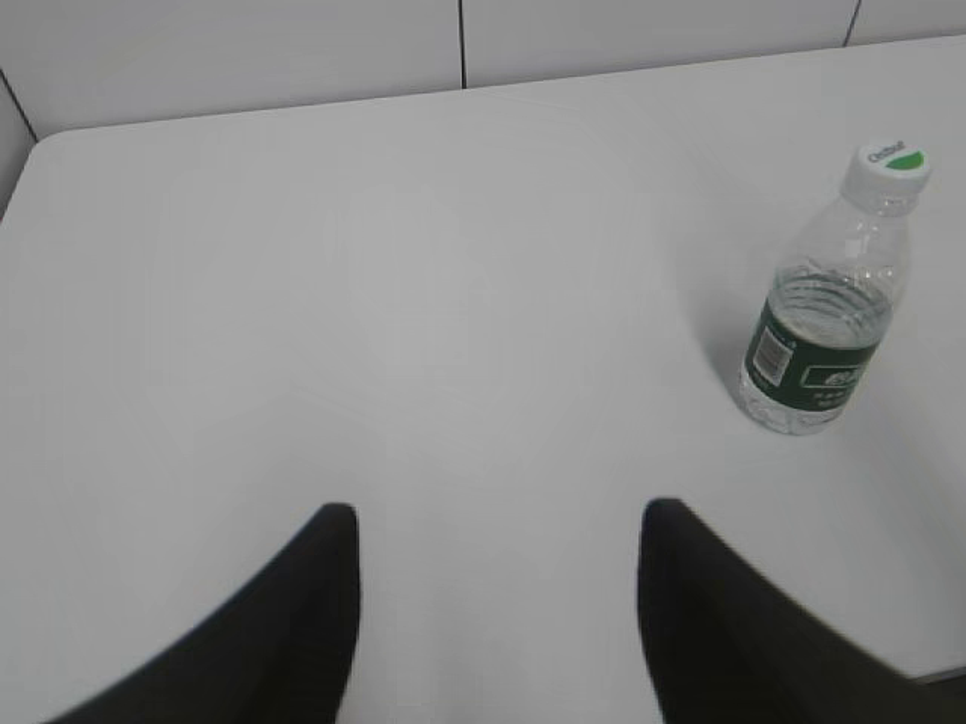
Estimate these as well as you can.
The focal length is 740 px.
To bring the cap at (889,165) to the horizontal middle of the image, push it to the left.
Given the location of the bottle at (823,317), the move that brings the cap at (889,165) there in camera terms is 1 in to the left, 3 in down and 1 in forward.
